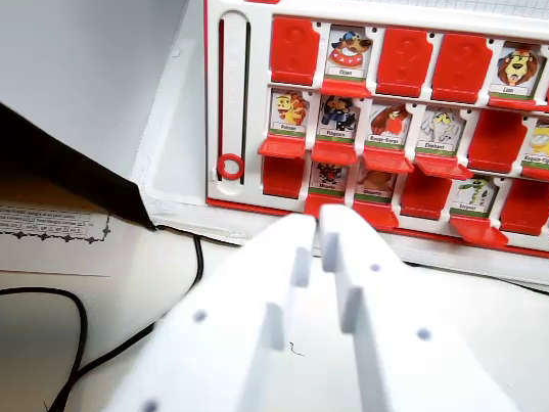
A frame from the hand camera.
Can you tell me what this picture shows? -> A white two-fingered gripper is in front of a red and white board with flip-up flaps and cartoon animal cards, with a black cable and a printed sheet of paper nearby.
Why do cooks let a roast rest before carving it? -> Resting helps the meat hold on to its juices when it is sliced.
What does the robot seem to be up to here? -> Probably flipping flaps on a game board
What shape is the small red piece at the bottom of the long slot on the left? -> It is shaped like a round ring.
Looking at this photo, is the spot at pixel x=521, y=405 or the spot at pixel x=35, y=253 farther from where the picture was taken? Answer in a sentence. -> The spot at pixel x=35, y=253 is further away.
